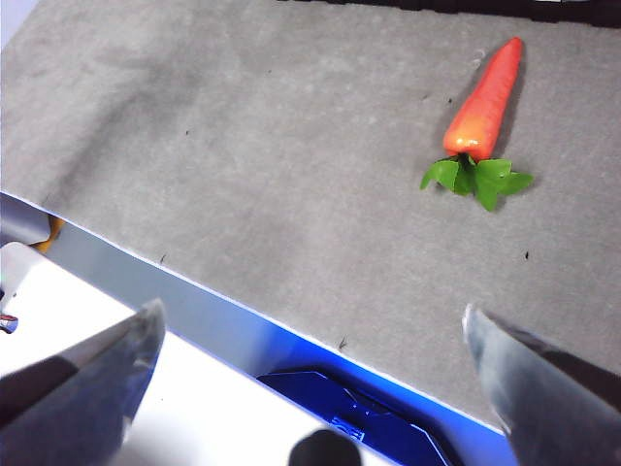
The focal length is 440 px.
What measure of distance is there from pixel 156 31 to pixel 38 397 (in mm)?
663

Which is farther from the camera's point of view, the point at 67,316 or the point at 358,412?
the point at 358,412

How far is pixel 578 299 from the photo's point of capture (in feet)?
1.049

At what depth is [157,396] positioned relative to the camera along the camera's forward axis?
40.4 cm

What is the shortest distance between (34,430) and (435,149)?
0.382m

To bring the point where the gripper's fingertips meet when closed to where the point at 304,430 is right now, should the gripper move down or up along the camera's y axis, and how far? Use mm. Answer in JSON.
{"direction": "down", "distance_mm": 132}

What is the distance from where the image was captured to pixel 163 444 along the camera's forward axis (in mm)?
384

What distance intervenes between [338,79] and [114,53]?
0.374 m

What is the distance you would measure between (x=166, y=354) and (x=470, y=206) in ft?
1.022

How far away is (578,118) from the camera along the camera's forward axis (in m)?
0.371

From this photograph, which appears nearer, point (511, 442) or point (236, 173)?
point (511, 442)

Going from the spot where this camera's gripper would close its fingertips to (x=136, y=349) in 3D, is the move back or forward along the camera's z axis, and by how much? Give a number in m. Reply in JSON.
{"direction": "back", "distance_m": 0.023}

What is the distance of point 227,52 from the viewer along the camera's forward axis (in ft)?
1.840

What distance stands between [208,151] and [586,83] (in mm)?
382

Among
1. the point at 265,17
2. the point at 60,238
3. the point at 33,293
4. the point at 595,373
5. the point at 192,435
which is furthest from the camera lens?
the point at 60,238

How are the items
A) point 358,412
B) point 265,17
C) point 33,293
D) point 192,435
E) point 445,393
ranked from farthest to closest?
point 358,412 → point 265,17 → point 33,293 → point 192,435 → point 445,393

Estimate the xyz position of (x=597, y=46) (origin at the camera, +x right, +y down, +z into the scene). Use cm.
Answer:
(24.8, -16.5, 38.9)

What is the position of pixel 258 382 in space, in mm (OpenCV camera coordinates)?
(-52, 132, 381)

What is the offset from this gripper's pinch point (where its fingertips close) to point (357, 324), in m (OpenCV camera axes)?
(0.033, 0.053, 0.236)

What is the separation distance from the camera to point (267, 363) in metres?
1.195

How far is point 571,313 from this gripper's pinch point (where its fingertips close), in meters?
0.262

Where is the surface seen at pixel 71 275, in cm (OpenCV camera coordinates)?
(-28.3, 5.0, 50.4)

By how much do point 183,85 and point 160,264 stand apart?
24.4 cm

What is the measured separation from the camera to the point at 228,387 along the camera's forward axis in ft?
1.264

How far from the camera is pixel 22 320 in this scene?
19.73 inches

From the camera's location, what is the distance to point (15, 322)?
1.641 ft
